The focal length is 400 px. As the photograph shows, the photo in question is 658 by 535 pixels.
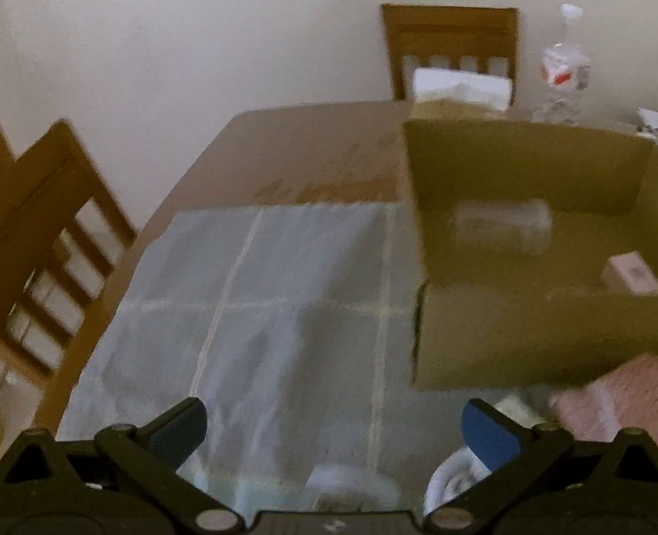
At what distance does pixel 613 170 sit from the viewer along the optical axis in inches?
13.40

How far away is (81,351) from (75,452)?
12.42 inches

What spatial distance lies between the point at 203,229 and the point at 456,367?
1.045 ft

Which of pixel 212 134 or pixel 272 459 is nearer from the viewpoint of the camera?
pixel 272 459

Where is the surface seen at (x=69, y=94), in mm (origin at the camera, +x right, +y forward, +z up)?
(-996, 1204, 700)

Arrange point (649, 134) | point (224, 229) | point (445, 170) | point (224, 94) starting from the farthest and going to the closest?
point (224, 94) → point (649, 134) → point (224, 229) → point (445, 170)

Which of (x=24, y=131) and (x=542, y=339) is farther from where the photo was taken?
(x=24, y=131)

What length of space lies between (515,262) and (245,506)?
11.90 inches

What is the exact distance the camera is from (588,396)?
177mm

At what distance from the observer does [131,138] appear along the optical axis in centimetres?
134.9

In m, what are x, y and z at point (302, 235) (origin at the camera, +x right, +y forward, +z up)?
(-0.027, 0.404, 0.032)

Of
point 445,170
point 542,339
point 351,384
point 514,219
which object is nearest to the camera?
point 542,339

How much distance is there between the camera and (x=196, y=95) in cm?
121.0

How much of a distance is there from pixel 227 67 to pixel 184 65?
0.491 ft

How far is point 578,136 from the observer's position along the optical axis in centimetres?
32.5

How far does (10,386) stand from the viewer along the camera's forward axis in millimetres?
1232

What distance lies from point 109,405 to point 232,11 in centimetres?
114.7

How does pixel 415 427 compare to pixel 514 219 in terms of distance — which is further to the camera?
pixel 514 219

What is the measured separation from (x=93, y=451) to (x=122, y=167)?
1.65m

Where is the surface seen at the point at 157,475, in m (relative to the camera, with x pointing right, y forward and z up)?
(-0.035, 0.067, -0.041)

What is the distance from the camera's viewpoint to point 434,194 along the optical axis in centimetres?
39.2

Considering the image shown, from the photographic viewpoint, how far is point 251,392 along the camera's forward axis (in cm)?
27.6

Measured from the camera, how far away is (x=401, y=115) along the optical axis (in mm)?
616
